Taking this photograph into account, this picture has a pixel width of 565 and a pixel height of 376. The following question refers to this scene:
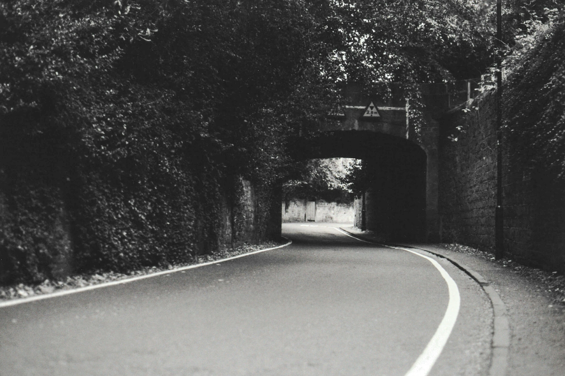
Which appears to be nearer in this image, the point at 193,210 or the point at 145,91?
the point at 145,91

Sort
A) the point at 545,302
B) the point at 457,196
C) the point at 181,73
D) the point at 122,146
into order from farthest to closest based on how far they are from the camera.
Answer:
1. the point at 457,196
2. the point at 181,73
3. the point at 122,146
4. the point at 545,302

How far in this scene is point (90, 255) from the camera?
29.0 feet

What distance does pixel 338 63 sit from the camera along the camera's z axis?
789 inches

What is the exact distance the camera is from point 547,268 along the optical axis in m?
10.9

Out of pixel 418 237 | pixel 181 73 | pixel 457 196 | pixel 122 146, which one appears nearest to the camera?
pixel 122 146

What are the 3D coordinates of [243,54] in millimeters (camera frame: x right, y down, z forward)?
(-903, -3110, 13656)

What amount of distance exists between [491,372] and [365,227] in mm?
32673

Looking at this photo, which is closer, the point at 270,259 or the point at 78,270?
the point at 78,270

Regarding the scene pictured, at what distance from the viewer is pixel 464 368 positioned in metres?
4.64

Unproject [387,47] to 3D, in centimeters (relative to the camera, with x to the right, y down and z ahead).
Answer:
(340, -455, 1908)

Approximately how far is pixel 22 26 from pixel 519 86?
891cm

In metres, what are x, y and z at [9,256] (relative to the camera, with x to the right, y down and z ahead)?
(-3.29, 0.83, 7.10)

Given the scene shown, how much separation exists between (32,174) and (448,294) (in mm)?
5972

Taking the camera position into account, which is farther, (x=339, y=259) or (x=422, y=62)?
(x=422, y=62)

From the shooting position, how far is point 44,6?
312 inches

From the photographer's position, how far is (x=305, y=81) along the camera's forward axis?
1677cm

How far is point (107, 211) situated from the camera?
9070 millimetres

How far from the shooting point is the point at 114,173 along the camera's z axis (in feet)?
31.1

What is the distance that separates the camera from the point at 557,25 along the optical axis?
9.82 meters

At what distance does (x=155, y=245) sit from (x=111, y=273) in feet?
4.72

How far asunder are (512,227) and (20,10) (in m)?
10.8

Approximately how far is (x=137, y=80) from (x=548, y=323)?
7.85 metres
